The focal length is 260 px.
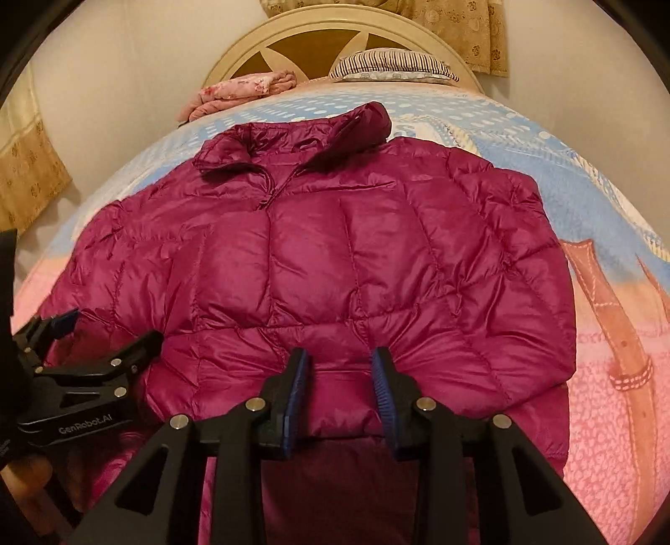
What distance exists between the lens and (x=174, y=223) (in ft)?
0.618

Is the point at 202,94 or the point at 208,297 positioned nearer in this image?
the point at 208,297

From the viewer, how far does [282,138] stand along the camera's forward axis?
29.5cm

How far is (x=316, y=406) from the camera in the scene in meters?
0.102

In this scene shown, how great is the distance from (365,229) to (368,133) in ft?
0.397

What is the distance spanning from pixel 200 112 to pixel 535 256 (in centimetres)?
139.5

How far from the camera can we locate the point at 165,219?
7.63 inches

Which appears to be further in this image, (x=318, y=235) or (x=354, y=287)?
(x=318, y=235)

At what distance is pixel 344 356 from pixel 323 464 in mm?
51

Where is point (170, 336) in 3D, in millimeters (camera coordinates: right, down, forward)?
(-101, 29, 130)

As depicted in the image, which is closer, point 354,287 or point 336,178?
point 354,287

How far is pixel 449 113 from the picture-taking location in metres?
0.429

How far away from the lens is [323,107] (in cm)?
50.7

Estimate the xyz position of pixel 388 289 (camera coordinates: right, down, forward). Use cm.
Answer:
(2.5, 0.0, 12.5)

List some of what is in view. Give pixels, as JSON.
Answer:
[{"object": "bed", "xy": [586, 176]}]

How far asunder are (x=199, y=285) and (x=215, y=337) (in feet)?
0.115

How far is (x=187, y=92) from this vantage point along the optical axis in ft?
3.986

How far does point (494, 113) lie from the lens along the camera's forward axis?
17.77 inches
